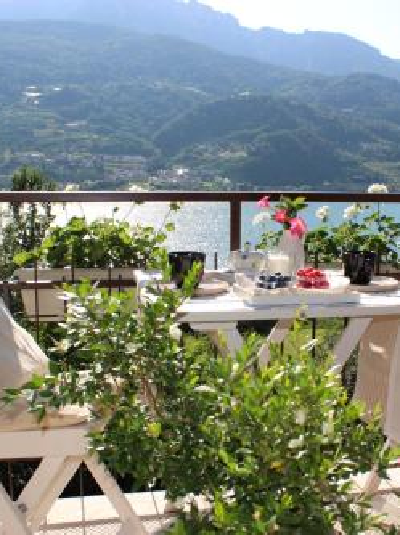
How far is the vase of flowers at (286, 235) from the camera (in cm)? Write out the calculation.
Endpoints: (283, 196), (283, 272)
True size ≈ 27.2 cm
Apparent size = 272 - 196 = 76 px
Focal length ≈ 760 px
Depth = focal length × true size / apparent size = 760 × 27.2 / 76 = 272.0 cm
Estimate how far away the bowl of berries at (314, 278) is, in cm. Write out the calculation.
Endpoints: (296, 281), (329, 283)
True size ≈ 10.8 cm
Apparent size = √((329 - 296)² + (283 - 281)²) = 33 px
Depth = focal length × true size / apparent size = 760 × 10.8 / 33 = 248.7 cm
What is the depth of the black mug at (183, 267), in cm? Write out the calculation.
Endpoints: (168, 261), (205, 261)
True size ≈ 11.8 cm
Apparent size = 205 - 168 = 37 px
Depth = focal length × true size / apparent size = 760 × 11.8 / 37 = 242.4 cm
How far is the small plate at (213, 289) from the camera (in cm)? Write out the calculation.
Endpoints: (194, 291), (228, 285)
True size ≈ 11.3 cm
Apparent size = √((228 - 194)² + (291 - 285)²) = 35 px
Depth = focal length × true size / apparent size = 760 × 11.3 / 35 = 245.4 cm
